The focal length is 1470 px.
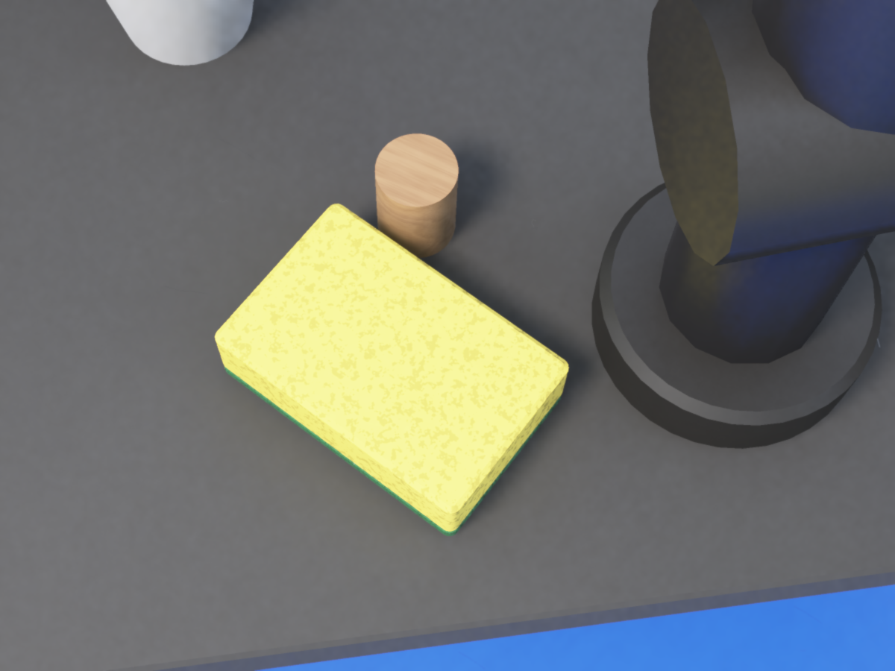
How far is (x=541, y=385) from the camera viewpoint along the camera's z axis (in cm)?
54.5

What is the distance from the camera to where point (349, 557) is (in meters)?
0.553

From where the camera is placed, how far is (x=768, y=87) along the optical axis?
39.6 centimetres

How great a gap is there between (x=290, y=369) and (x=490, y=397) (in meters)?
0.075

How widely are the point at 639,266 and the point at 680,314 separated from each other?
3.0cm

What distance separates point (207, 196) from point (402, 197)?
0.315ft

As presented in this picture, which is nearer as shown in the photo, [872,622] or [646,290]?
[646,290]

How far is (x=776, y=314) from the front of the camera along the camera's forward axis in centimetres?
50.8

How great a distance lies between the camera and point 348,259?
56.4 centimetres

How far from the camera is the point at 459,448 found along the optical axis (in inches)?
21.08

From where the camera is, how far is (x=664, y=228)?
571mm

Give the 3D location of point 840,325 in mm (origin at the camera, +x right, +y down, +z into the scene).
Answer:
(149, -4, 556)

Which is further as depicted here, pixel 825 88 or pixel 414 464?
pixel 414 464

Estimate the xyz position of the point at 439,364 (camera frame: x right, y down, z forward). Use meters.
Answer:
(-0.003, 0.011, 0.548)

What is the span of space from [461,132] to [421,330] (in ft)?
0.371

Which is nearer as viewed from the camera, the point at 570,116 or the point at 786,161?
the point at 786,161

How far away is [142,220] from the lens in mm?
607
